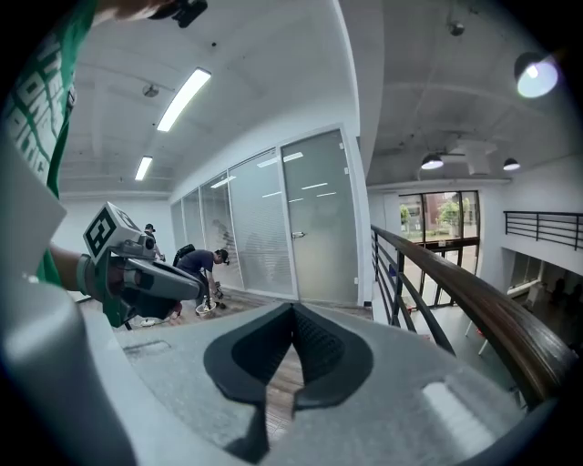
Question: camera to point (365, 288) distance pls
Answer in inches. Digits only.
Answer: 60.8

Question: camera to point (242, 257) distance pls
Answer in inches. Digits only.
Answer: 94.6

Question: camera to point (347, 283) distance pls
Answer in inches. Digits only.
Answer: 67.0

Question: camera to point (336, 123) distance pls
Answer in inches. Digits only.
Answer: 57.4

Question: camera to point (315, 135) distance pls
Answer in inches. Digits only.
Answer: 63.3

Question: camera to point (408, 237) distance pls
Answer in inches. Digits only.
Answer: 154.0

